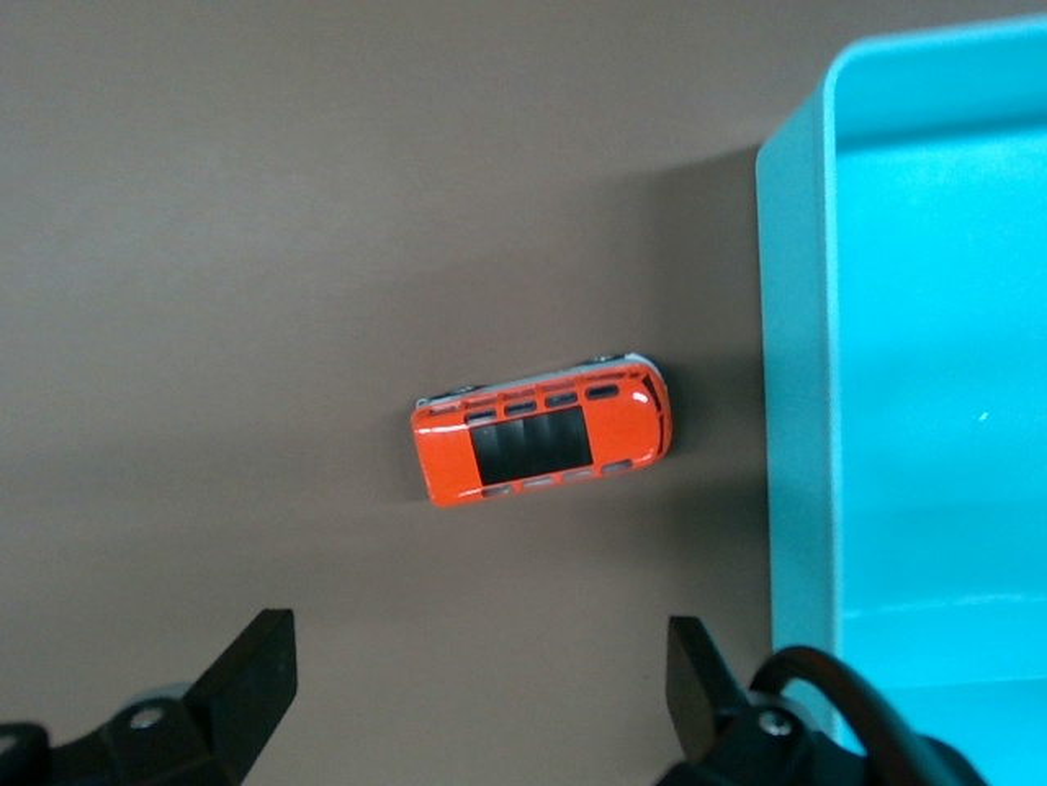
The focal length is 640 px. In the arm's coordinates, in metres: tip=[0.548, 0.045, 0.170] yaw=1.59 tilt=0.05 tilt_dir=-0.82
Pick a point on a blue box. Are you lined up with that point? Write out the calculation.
Blue box: pixel (903, 180)
Spot straight below the gripper: (511, 487)
Offset right in the picture ≈ 0.189 m
Offset up in the picture ≈ 0.138 m
Picture right, in the arm's axes = (cos(yaw), sin(yaw)) = (cos(1.59), sin(1.59)) = (-0.019, 1.000)
Picture up, in the arm's axes = (-sin(yaw), cos(yaw)) = (-1.000, -0.019)
Move = offset right × picture right + offset up × picture up = 0.189 × (-0.019, 1.000) + 0.138 × (-1.000, -0.019) = (-0.142, 0.186) m
Goal = tip + move = (0.548, 0.045) + (-0.142, 0.186) = (0.406, 0.231) m
Length of the move = √((-0.142)² + 0.186²) = 0.234 m
Lined up (within 0.02 m)? 0.234 ≥ 0.02, so no
